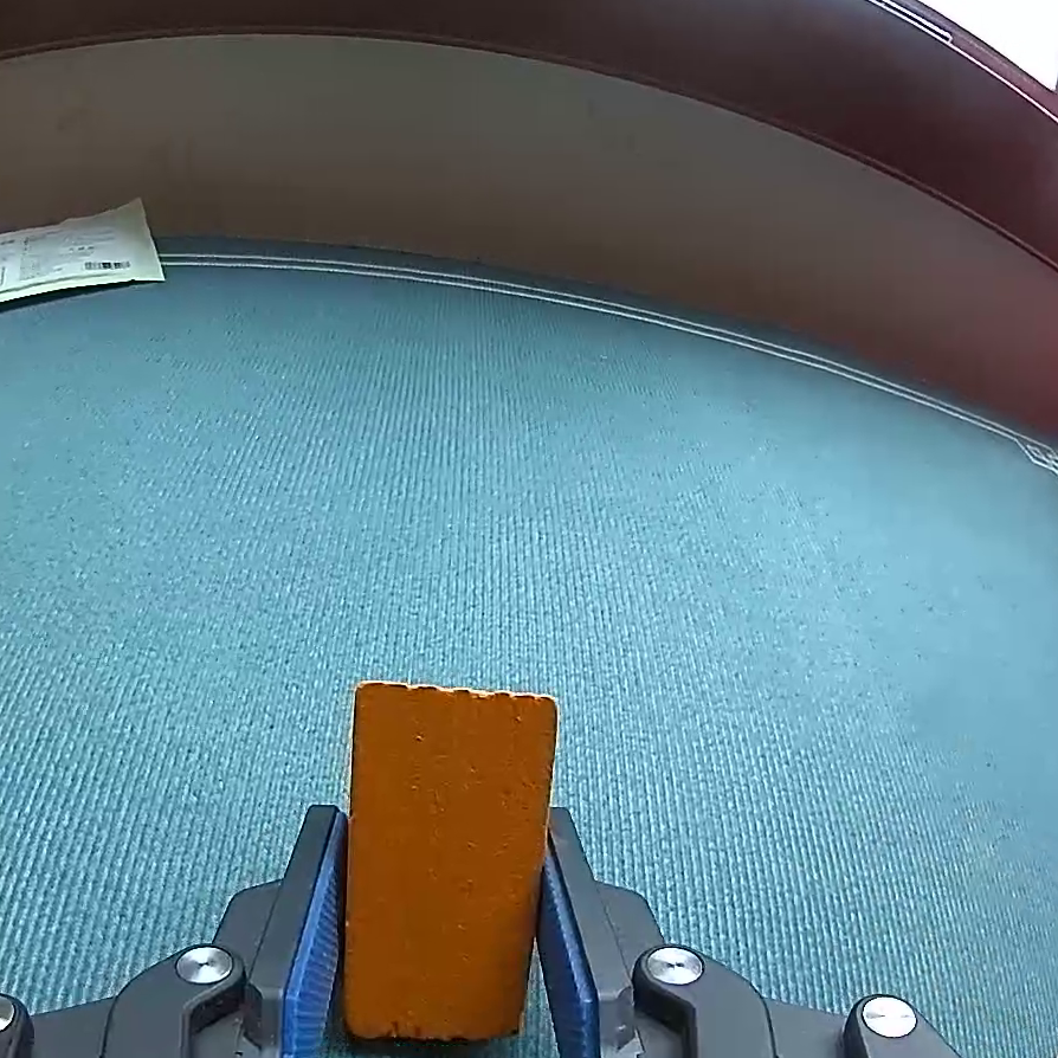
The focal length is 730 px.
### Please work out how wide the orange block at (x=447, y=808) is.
Around 2.9 cm, I'd say.

